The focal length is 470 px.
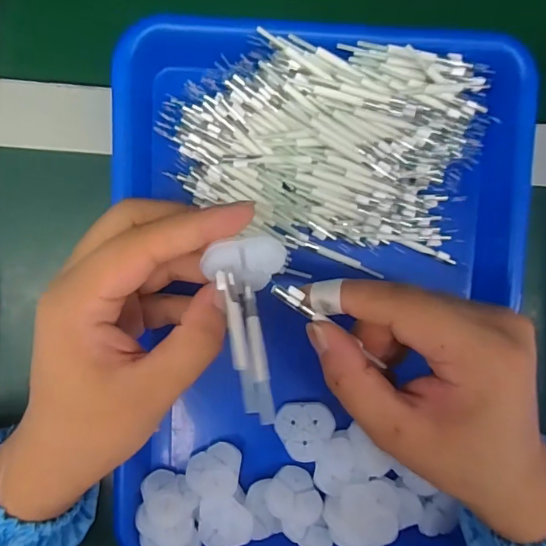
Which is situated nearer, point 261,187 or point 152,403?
point 152,403

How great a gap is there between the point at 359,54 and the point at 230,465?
25.9 cm

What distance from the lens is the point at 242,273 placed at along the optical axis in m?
0.22

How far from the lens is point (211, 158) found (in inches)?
11.18

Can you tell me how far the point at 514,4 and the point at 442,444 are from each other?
0.68m

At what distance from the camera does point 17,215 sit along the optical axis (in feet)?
0.98

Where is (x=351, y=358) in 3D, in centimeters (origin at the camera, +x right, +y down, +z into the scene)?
(3.5, 3.9, 21.3)

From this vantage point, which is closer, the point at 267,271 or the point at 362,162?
the point at 267,271

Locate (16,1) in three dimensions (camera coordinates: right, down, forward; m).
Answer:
(-0.362, -0.379, 0.665)

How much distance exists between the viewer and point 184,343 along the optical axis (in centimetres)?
20.0

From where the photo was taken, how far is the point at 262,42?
27.7 cm

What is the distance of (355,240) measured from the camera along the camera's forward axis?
0.30 m

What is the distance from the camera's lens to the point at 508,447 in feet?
0.70

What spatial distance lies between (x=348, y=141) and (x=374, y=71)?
0.04m

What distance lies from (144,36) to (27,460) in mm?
231

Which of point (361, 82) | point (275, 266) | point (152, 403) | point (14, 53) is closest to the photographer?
point (152, 403)

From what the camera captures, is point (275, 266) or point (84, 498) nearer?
point (275, 266)

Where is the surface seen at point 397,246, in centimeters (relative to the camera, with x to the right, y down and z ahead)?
(8.0, -1.7, 31.4)

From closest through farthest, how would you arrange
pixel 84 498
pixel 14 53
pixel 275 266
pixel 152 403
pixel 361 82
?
1. pixel 152 403
2. pixel 275 266
3. pixel 84 498
4. pixel 361 82
5. pixel 14 53

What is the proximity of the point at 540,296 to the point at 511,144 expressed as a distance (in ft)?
0.38

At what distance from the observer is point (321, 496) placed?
0.987 ft

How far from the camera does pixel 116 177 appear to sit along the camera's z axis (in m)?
0.27

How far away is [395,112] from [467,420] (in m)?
0.18
